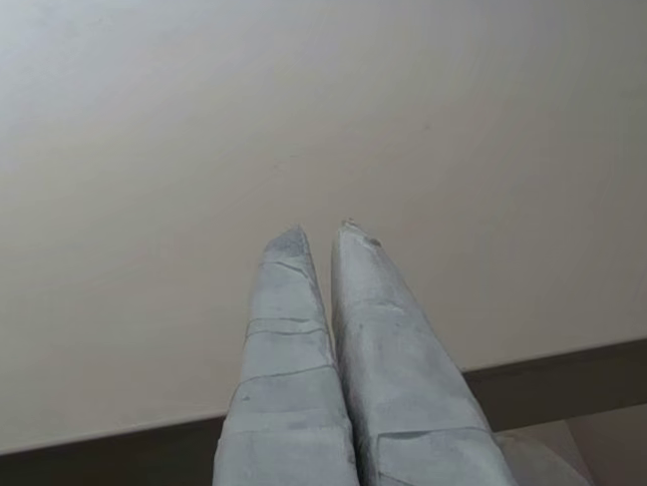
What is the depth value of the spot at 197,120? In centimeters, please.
Around 30 cm
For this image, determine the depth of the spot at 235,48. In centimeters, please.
Around 33 cm
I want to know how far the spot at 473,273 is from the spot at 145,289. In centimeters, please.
Around 12 cm
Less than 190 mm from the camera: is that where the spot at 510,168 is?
No
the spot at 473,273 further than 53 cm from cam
No
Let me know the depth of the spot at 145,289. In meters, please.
Around 0.23 m
